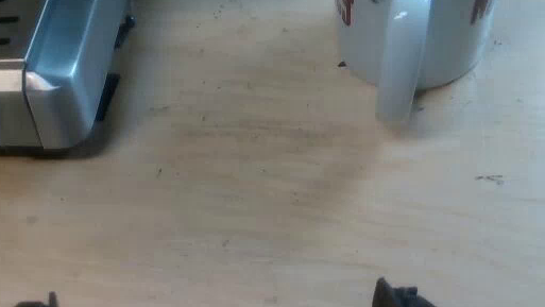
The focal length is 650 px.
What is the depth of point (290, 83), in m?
0.363
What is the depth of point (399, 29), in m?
0.276
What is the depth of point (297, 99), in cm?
35.6
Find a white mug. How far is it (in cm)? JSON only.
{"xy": [418, 12], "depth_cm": 27.2}
